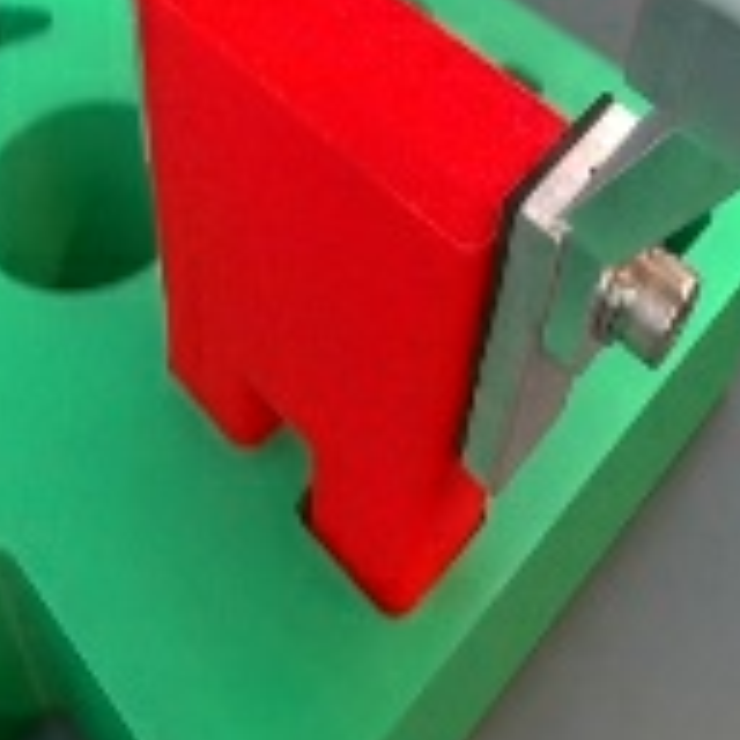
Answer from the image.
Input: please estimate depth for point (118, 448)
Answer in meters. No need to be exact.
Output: About 0.17 m from the camera.
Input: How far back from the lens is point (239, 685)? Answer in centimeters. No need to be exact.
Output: 15 cm from the camera.
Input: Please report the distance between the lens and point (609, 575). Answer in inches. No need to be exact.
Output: 9 in from the camera.
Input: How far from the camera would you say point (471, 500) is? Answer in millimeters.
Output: It's about 157 mm away.
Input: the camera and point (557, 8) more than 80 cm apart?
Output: No.
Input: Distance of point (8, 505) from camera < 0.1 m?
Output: No.
